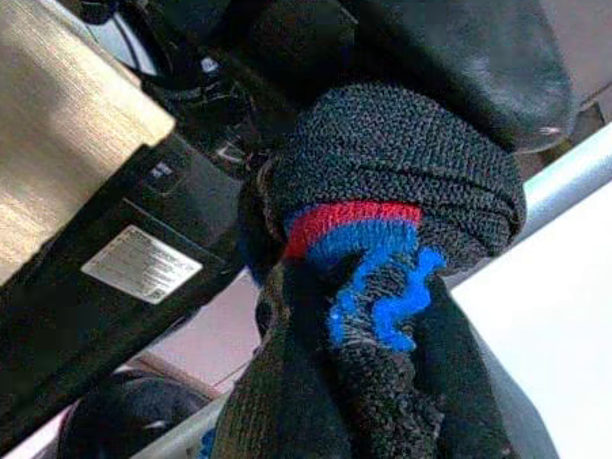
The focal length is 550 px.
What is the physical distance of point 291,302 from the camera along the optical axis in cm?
6.9

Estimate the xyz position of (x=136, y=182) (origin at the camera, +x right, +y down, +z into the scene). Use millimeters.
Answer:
(-95, -26, 311)

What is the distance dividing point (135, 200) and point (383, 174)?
0.26m

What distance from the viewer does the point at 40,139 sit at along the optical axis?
0.28 metres

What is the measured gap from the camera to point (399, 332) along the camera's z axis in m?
0.07

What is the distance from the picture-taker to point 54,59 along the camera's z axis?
26.1 cm

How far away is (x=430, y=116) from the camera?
0.08 m

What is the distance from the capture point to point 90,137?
285 mm

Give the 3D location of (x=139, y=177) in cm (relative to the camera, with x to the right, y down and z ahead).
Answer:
(-9.3, -2.9, 31.0)

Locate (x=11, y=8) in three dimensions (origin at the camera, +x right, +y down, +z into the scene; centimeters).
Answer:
(-13.0, -9.7, 24.5)

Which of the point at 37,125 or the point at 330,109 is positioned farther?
the point at 37,125

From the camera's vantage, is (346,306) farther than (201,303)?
No

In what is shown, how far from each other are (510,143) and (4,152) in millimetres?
264

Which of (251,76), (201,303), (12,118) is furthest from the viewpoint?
(201,303)

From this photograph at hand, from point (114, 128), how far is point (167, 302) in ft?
0.46

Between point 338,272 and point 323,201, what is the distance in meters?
0.01

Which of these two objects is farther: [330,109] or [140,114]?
[140,114]

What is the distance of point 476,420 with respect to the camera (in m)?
0.06

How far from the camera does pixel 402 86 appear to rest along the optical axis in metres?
0.08

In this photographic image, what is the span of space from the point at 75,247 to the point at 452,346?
296 mm

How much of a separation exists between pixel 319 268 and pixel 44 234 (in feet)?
0.89

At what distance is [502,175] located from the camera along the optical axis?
82mm

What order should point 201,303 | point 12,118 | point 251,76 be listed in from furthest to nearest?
point 201,303, point 12,118, point 251,76
